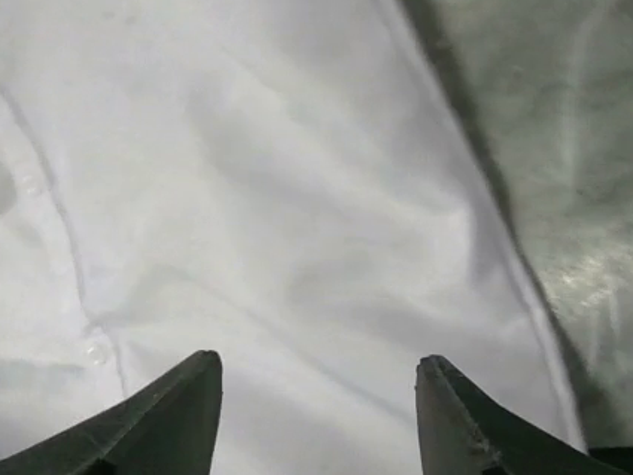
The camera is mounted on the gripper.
The left-right offset of the shirt at pixel [110, 121] with respect to the end effector is 8.3 cm left.
